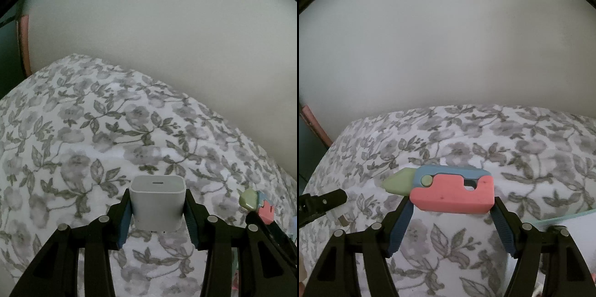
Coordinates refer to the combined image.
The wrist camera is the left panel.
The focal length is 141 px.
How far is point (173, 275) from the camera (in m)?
0.179
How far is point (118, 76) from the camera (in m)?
0.398
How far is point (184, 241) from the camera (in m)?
0.215
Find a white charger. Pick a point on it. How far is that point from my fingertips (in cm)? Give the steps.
Where the fingertips would meet: pixel (156, 193), depth ≈ 13.1 cm
White charger: pixel (157, 201), depth ≈ 9.8 cm
Ahead = object depth - fingertip depth = 9.8 - 13.1 = -3.3 cm
Right of the fingertips ≈ 0.1 cm
Down from the fingertips ≈ -0.3 cm
Distance = √(ahead² + right² + down²) = √((-3.3)² + 0.1² + (-0.3)²) = 3.3 cm
